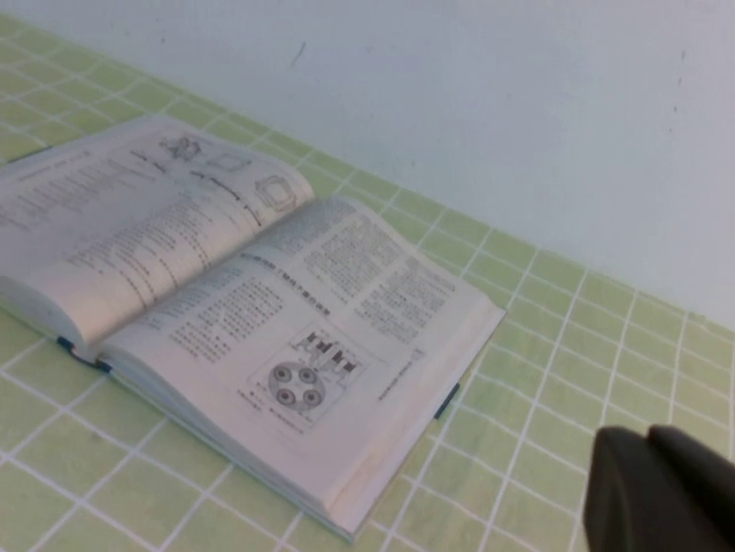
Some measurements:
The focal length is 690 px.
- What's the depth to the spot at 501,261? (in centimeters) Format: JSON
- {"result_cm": 59.2}
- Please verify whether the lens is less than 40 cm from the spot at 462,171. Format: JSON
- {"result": false}
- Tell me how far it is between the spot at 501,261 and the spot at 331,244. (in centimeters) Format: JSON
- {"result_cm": 15.8}
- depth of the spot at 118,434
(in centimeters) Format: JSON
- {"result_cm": 37.5}
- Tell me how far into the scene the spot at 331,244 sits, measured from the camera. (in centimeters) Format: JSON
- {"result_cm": 52.7}
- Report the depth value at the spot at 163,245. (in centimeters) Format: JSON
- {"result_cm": 46.7}
